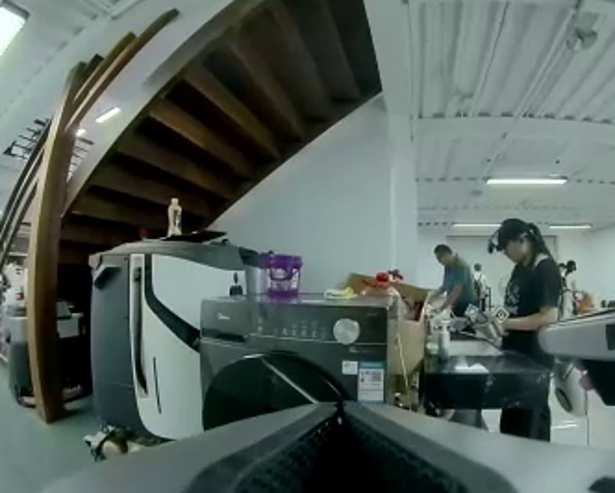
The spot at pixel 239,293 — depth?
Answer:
1.34 m.
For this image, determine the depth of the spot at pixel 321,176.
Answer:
2.28 m.
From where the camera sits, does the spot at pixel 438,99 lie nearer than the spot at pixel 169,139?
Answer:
No.
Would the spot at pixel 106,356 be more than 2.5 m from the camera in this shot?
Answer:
No.
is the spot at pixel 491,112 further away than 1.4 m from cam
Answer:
Yes.
